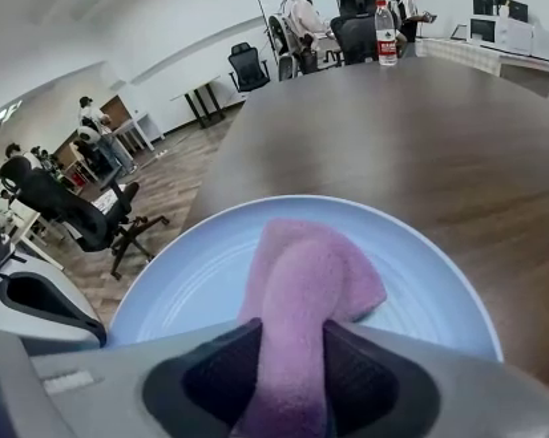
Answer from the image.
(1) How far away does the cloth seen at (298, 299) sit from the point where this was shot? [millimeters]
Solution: Roughly 97 mm
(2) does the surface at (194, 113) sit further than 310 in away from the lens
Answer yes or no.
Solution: No
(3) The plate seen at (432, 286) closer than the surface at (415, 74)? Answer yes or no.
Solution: Yes
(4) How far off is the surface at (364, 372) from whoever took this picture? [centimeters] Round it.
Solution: Roughly 6 cm
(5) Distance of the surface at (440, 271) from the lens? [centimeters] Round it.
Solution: Roughly 10 cm
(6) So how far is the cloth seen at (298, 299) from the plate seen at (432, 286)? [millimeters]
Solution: Roughly 82 mm
